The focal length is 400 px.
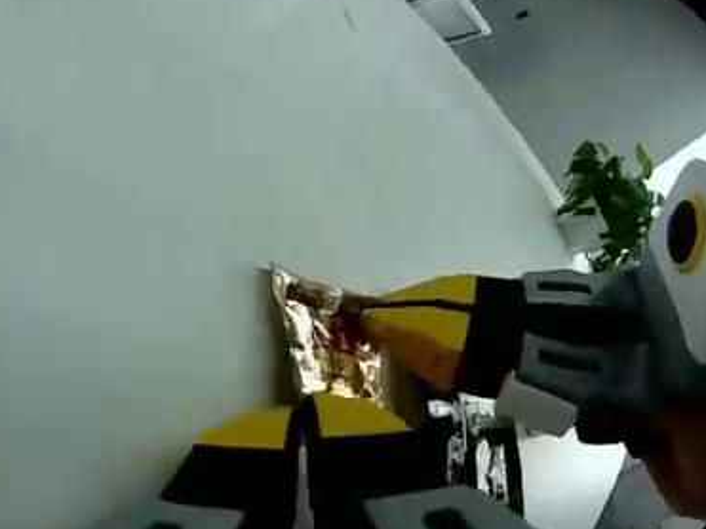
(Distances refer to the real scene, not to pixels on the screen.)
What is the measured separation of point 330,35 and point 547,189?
111.4 cm

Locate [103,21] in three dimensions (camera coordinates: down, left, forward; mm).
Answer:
(-107, 109, 129)

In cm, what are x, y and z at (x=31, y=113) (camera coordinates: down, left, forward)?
(-4.7, 10.3, 9.2)

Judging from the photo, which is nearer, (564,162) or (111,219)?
(111,219)

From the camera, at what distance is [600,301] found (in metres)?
0.15

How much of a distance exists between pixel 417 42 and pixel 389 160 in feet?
1.66

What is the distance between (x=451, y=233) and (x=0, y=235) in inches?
11.57

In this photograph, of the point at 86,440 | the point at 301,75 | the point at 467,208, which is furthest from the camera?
the point at 467,208

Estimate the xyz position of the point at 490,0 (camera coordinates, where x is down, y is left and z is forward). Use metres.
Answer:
(-2.304, -1.353, 2.923)

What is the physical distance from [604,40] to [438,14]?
2.19 meters

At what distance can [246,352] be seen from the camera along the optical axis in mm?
128

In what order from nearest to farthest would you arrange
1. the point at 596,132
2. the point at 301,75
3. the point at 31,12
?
the point at 31,12, the point at 301,75, the point at 596,132

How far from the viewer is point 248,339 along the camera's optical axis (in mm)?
130

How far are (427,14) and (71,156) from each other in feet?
4.19

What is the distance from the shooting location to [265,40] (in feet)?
0.75

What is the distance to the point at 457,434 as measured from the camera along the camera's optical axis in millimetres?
194

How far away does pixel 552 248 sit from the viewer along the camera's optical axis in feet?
2.41

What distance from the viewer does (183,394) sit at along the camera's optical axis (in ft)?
0.34

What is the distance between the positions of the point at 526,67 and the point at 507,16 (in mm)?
598

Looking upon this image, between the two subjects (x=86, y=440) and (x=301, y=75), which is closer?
(x=86, y=440)

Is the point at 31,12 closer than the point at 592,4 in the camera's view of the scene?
Yes

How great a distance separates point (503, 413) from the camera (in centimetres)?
14.0

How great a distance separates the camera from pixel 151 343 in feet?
0.34
